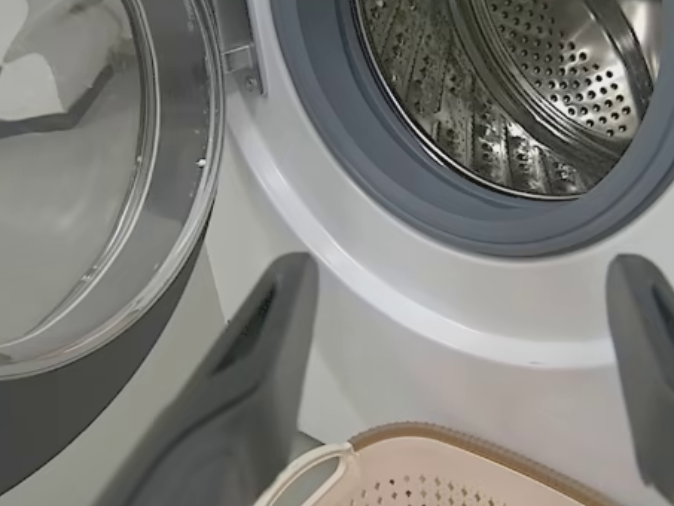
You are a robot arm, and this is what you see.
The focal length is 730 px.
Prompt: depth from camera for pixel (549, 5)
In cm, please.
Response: 81.7 centimeters.

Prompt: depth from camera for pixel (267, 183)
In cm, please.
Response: 67.0 centimeters.

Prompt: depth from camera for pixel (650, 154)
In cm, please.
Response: 41.7 centimeters.

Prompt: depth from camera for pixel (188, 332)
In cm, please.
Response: 105.1 centimeters.

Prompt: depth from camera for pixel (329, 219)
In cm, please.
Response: 65.4 centimeters.

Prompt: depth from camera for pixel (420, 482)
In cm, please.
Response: 64.7 centimeters.

